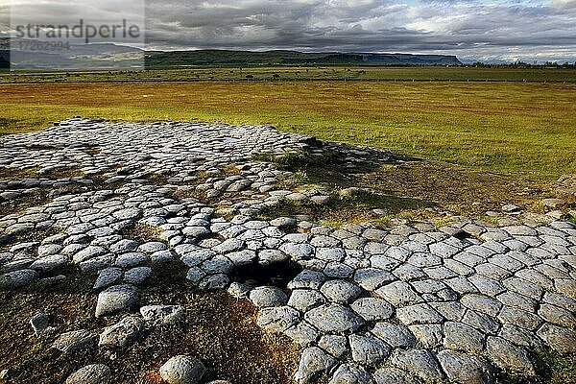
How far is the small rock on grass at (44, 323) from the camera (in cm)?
382.6
